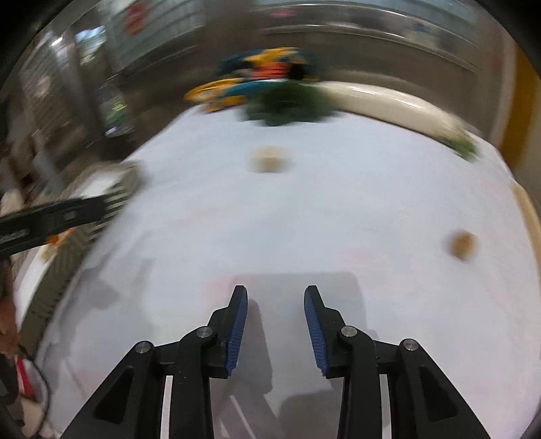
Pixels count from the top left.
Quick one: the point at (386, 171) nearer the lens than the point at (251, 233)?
No.
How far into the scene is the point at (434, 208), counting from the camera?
Seen from the camera, the point at (434, 208) lies at a depth of 172 millimetres.
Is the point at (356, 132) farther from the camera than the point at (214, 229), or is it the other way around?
For the point at (356, 132) versus the point at (214, 229), the deeper object is the point at (356, 132).
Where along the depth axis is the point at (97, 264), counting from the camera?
The camera depth at the point at (97, 264) is 177 millimetres.
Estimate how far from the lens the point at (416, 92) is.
As far as I can tell, the point at (416, 92) is 359 millimetres from the camera.
